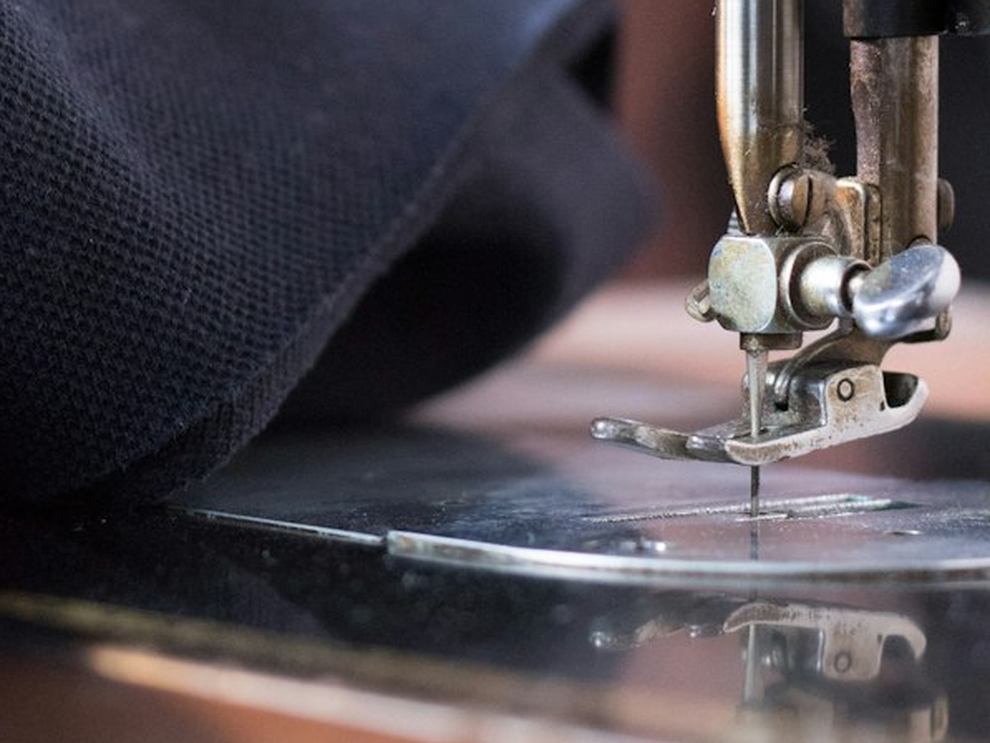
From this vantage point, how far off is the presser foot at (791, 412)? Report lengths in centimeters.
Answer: 37.2 centimeters
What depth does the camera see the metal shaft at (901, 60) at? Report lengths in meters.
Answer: 0.377 meters
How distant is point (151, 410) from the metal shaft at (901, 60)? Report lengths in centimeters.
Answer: 7.8 centimeters
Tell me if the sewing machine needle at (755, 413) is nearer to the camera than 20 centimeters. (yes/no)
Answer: no
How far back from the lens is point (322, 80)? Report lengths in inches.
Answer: 16.6 inches
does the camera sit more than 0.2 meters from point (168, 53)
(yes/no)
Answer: yes
